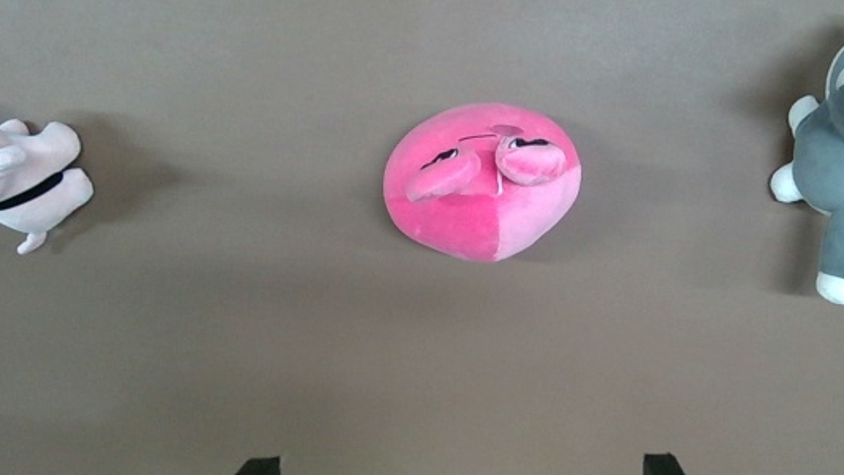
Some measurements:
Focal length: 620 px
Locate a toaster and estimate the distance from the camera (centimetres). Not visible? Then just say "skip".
skip

